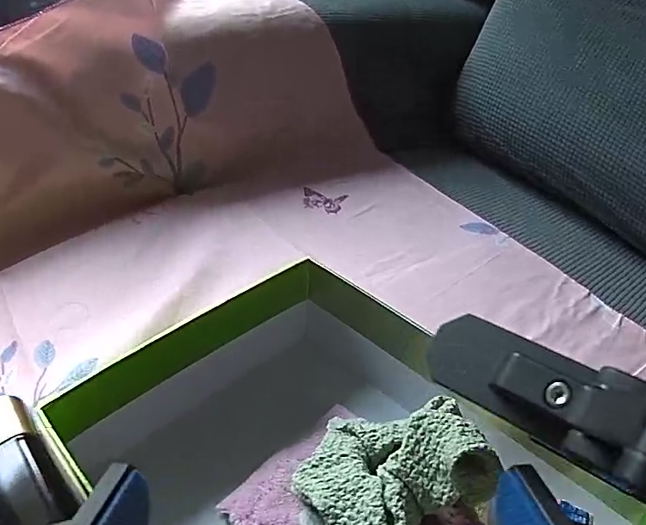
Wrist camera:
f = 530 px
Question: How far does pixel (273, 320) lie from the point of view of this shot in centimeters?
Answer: 34.9

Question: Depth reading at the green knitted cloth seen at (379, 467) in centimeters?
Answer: 21.5

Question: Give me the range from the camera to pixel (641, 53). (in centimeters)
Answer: 55.6

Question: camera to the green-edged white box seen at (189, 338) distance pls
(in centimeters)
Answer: 30.0

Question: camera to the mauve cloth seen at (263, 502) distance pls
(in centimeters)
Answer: 21.4

